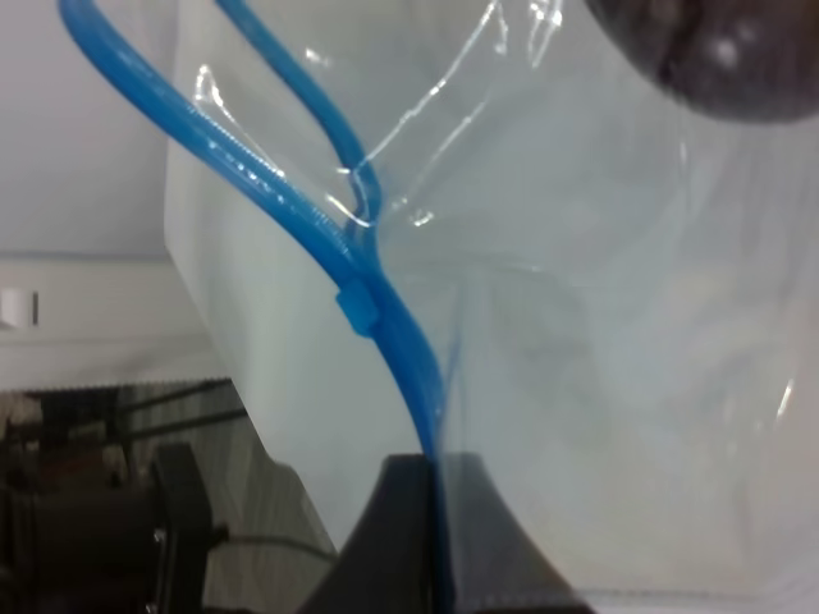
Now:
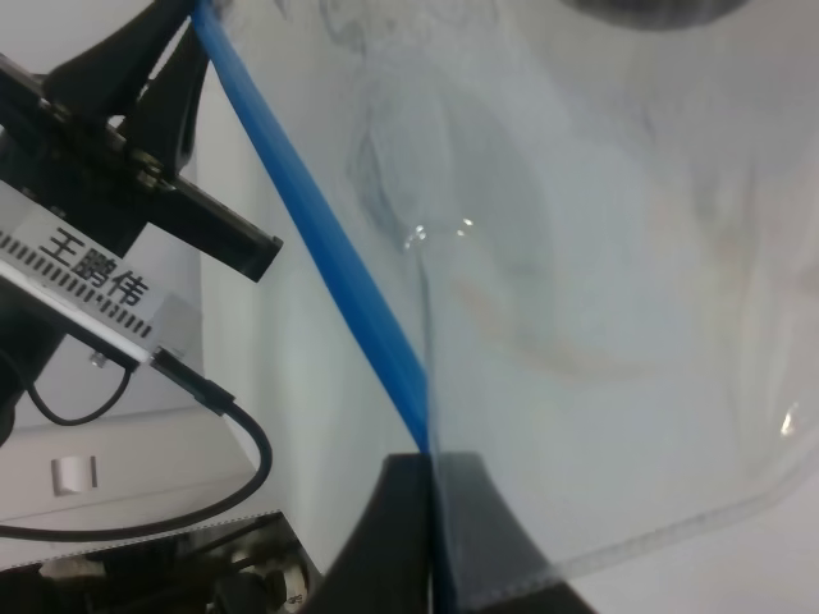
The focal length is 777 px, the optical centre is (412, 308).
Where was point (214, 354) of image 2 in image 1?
[176, 202]
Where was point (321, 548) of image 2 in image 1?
[272, 429]
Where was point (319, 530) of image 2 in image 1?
[271, 409]
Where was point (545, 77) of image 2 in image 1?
out of view
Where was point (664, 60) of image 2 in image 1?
out of view
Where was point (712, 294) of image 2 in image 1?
out of view
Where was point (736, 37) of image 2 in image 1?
out of view
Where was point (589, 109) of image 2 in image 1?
out of view
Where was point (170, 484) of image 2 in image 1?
[115, 333]
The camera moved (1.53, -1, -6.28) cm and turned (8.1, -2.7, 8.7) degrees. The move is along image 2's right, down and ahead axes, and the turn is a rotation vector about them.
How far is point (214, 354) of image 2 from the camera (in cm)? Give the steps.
Same point in image 1: (176, 202)
Lens distortion: small
Corrected for the turn = (176, 202) rotated by (-8.1, 2.7, -8.7) degrees = (212, 346)
Parallax in y = 346 - 354 = -8 px, too small to triangulate
Depth ~ 76.1 cm
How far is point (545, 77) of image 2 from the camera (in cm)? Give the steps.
Same point in image 1: out of view, so can't triangulate
Depth ~ 29.3 cm
